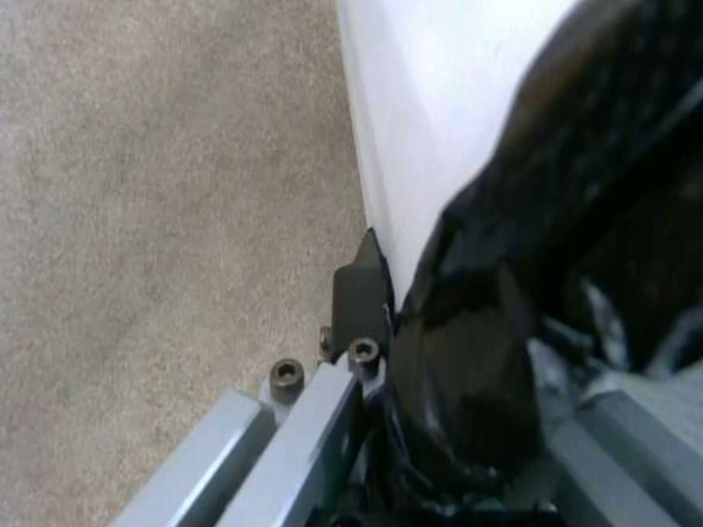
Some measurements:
camera depth of the surface at (x=239, y=158): 32 centimetres.
Euclidean distance the surface at (x=40, y=379) to the surface at (x=239, y=158): 18 centimetres.
depth to the surface at (x=40, y=379): 26 centimetres.
the surface at (x=22, y=177) range from camera: 26 centimetres.
